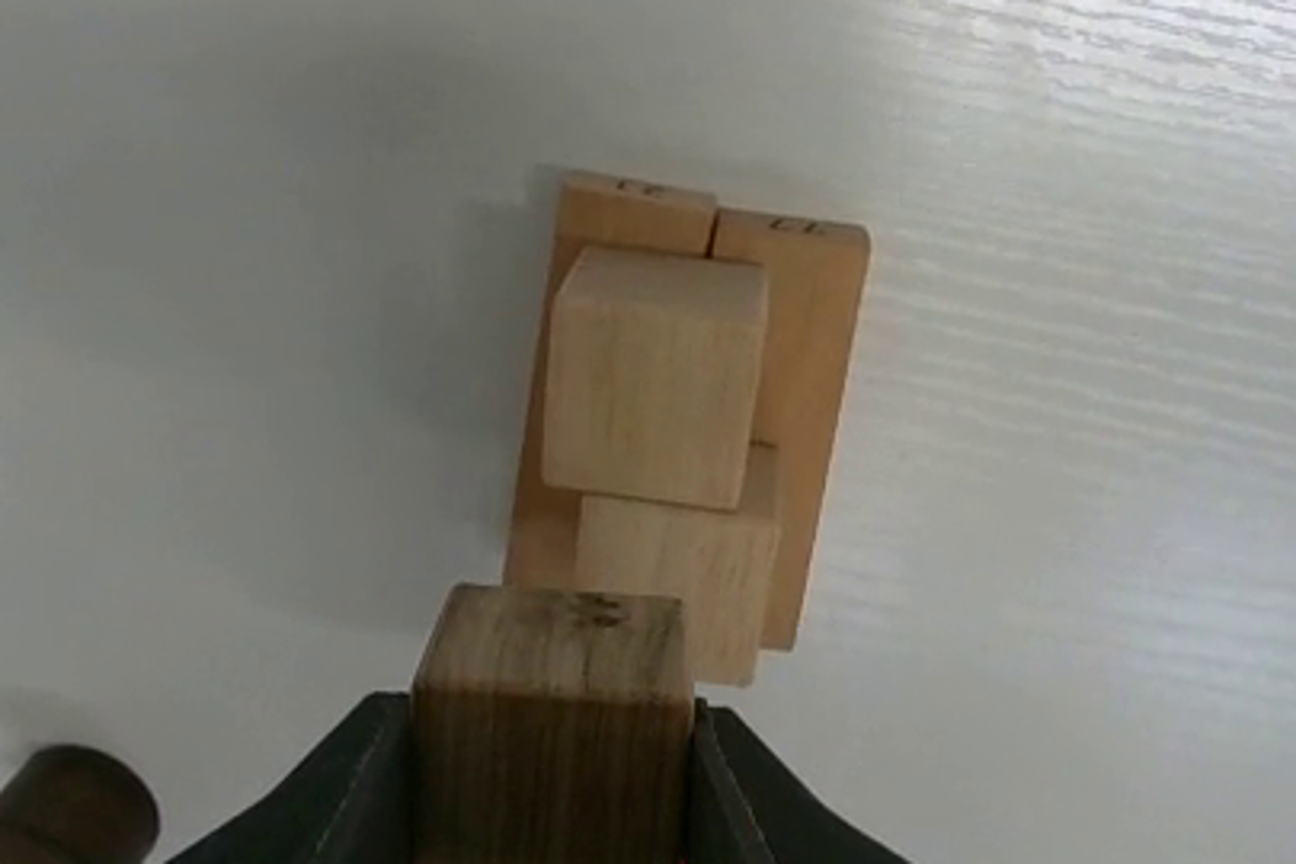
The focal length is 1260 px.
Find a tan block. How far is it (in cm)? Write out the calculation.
Location: (708, 561)
Opposite edges: (577, 564), (772, 564)
Apparent span = 772 - 577 = 195 px
Physical span: about 3.0 cm
Distance = focal length * physical span / apparent span = 1260 * 3.0 / 195 = 19.4 cm
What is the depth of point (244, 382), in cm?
23.6
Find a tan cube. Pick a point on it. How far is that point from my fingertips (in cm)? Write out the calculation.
Where the fingertips would meet: pixel (540, 720), depth: about 14.9 cm
Tan cube: pixel (657, 337), depth: about 17.7 cm
Forward = object depth - fingertip depth = 17.7 - 14.9 = 2.8 cm
Right of the fingertips: about 1.6 cm
Down from the fingertips: about -5.0 cm
Distance = sqrt(forward^2 + right^2 + down^2) = sqrt(2.8^2 + 1.6^2 + (-5.0)^2) = 5.9 cm
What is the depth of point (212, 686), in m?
0.269
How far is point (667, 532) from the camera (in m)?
0.189
